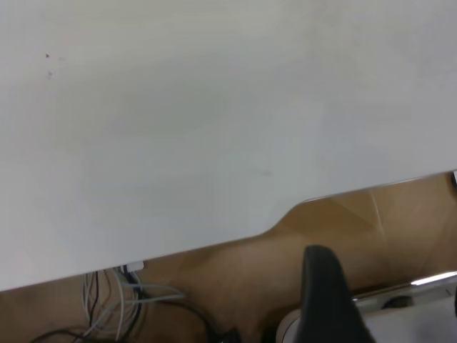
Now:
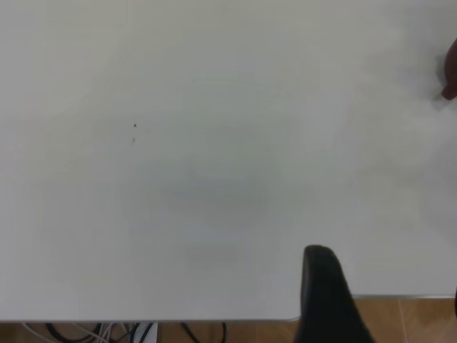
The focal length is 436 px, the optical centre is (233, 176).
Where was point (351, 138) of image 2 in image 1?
[293, 30]
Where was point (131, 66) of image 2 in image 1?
out of view
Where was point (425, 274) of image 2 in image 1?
[382, 165]
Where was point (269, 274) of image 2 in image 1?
[229, 197]
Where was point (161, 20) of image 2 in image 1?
out of view
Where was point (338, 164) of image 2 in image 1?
[283, 64]
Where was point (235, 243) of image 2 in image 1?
[189, 172]
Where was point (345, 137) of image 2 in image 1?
[286, 30]
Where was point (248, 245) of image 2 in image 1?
[203, 172]
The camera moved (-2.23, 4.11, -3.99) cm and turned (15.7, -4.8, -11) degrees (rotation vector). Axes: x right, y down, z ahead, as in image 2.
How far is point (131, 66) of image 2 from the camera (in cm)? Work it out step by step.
Same point in image 1: out of view, so can't triangulate
Depth ≈ 60.1 cm
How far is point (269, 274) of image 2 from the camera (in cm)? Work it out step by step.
Same point in image 1: (229, 197)
Lens distortion: small
With the camera's turn undone = (229, 197) rotated by (-15.7, 4.8, 11) degrees = (250, 323)
Parallax in y = 323 - 274 = 49 px
Pixels from centre = 323 - 176 = 147 px
Depth = (focal length * move down - pixels from centre * move ahead) / parallax = (436 * 4.11 - 147 * (-3.99)) / 49 = (1791.96 - (-586.53)) / 49 = 2378.49 / 49 = 48.5 cm
